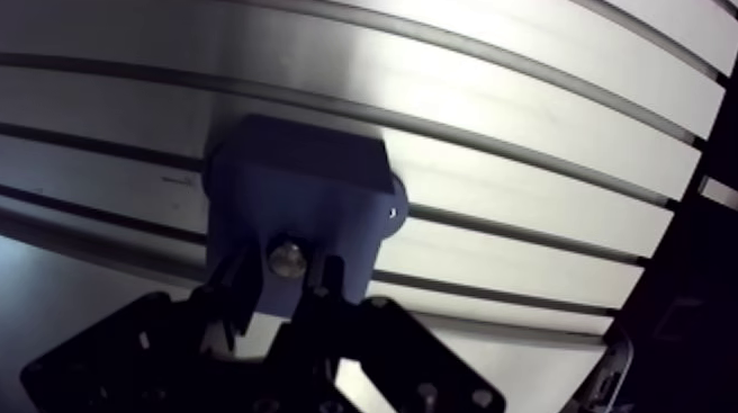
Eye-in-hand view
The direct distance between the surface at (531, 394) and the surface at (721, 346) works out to 2302mm.
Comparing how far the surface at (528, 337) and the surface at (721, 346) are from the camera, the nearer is the surface at (528, 337).
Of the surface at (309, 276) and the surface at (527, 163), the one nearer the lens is the surface at (309, 276).
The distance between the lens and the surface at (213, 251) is 181mm.
